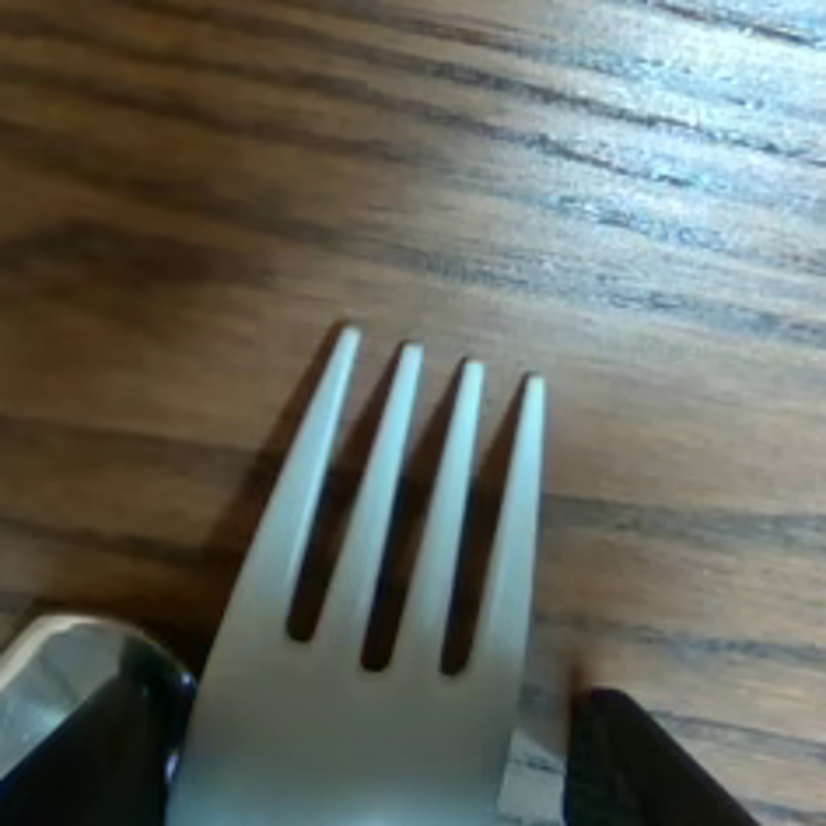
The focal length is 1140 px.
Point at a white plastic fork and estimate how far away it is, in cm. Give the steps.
Pixel: (341, 757)
Edge pixels: (221, 625), (516, 699)
Size in pixels = √((516 − 221)² + (699 − 625)²) = 304 px
Physical size ≈ 2.5 cm
Depth = focal length × physical size ÷ size in pixels = 1140 × 2.5 ÷ 304 = 9.4 cm
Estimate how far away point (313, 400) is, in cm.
9.1
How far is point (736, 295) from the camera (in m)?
0.089
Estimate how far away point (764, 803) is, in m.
0.101
